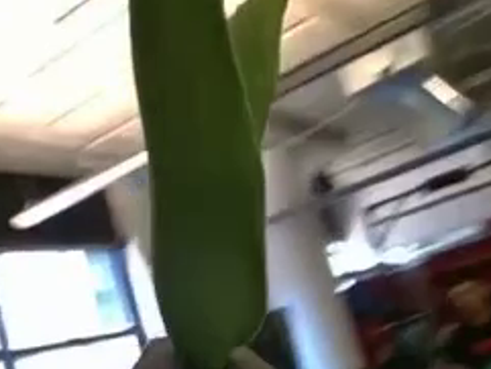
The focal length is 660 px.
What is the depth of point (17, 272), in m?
5.027
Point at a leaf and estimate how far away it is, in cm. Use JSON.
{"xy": [204, 155], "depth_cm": 9.2}
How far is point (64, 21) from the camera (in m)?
3.609
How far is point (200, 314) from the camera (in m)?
0.096
